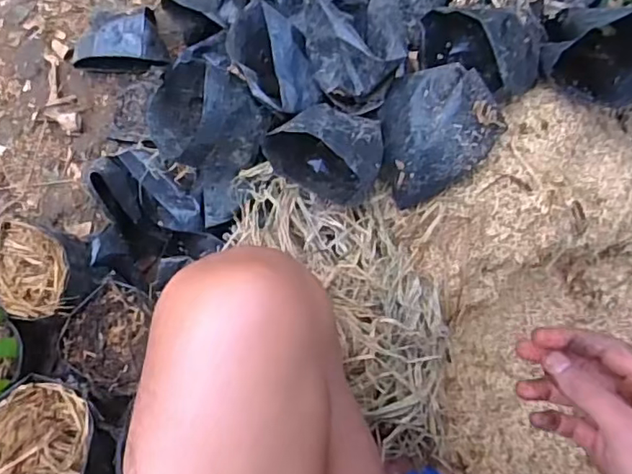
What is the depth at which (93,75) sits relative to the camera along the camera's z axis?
33.33 inches

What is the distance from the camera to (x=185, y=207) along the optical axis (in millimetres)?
720

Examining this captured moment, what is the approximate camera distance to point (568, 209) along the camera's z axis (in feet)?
1.958

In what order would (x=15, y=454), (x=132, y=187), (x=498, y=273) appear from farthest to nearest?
(x=132, y=187) → (x=498, y=273) → (x=15, y=454)

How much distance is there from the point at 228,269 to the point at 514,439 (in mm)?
531

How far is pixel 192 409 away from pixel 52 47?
75.2 cm

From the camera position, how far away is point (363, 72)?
0.602 metres

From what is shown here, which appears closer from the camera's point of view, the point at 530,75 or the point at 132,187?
the point at 530,75

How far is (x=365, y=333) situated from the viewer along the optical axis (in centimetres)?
57.3

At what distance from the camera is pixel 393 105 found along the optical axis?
60.3 centimetres

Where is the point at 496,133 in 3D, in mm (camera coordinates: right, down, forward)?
(178, -105, 582)

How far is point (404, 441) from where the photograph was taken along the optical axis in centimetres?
62.8

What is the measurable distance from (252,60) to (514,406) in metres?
0.526

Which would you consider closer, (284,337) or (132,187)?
(284,337)

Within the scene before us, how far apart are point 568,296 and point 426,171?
27.5 cm

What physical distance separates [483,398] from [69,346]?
1.540 ft

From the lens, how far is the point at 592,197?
2.065 ft

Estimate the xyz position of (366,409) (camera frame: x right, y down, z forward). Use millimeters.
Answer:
(49, 175, 589)

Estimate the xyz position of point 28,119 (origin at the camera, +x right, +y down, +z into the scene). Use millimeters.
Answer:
(-431, -176, 795)

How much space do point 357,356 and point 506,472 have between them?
260 mm

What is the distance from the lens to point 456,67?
57.8cm

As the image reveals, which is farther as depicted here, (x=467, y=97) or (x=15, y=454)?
(x=467, y=97)

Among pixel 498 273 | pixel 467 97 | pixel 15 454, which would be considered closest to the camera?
pixel 15 454
